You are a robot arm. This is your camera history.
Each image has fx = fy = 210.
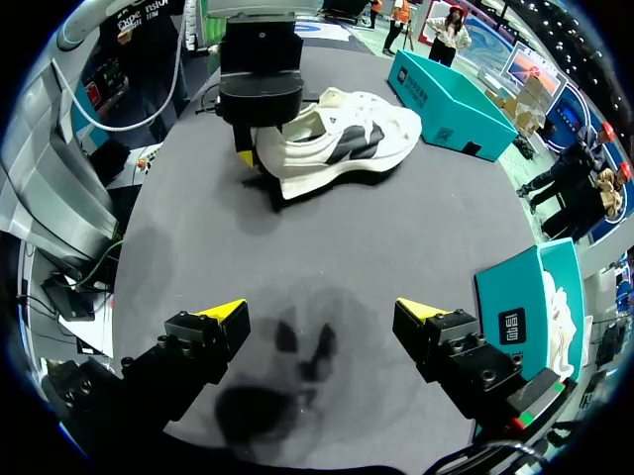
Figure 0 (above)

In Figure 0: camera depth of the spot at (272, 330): 23.6 cm.
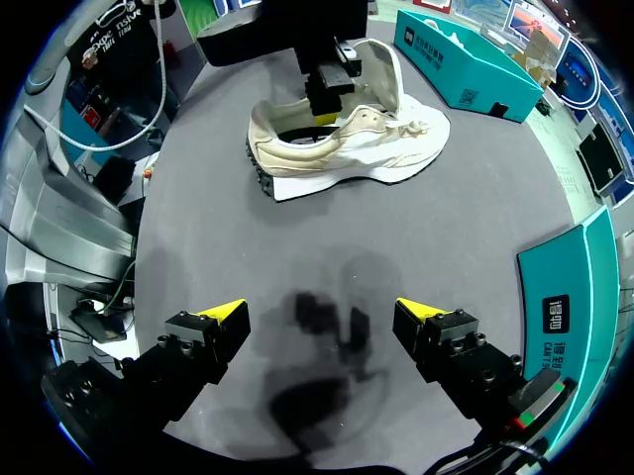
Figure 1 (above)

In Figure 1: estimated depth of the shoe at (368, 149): 22.3 cm.
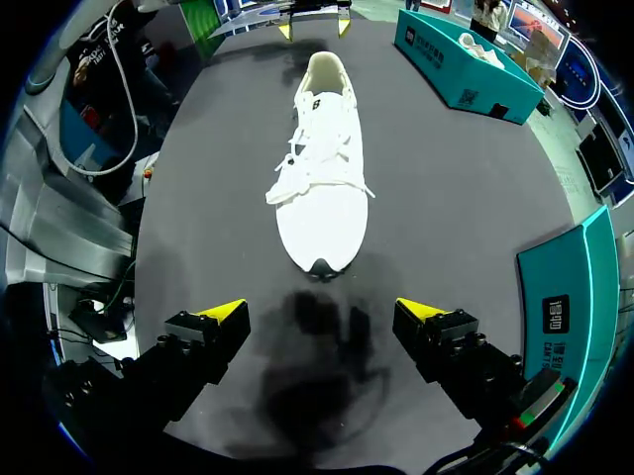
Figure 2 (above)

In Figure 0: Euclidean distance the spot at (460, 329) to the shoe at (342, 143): 26.0 cm.
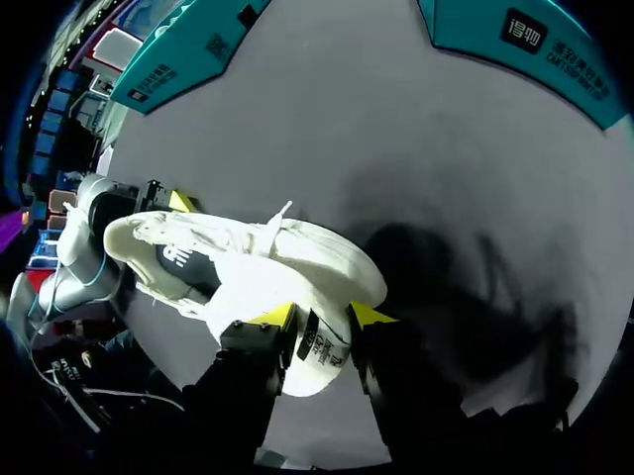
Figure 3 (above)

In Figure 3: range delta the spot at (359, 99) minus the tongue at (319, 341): 7.9 cm.
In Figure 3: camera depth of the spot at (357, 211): 17.7 cm.
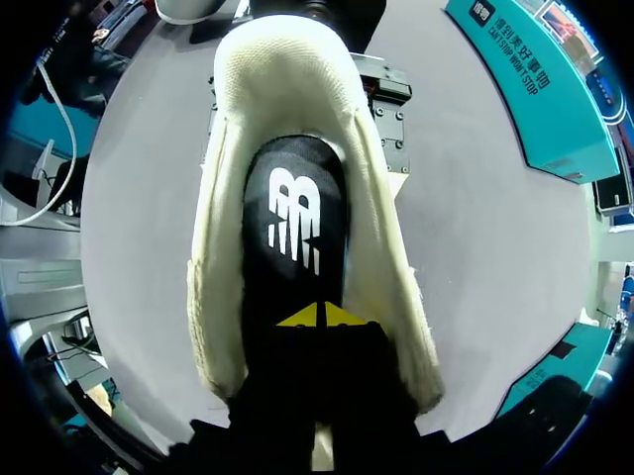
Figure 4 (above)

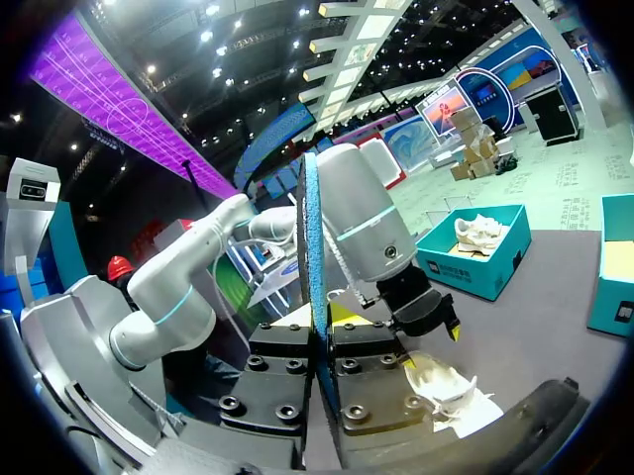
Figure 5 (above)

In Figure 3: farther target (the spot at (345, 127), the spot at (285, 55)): The spot at (285, 55).
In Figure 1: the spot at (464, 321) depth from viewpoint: 6.4 cm.
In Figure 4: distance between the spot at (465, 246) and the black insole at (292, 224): 14.9 cm.
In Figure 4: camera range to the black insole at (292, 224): 11.2 cm.
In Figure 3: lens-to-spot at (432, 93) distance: 15.6 cm.
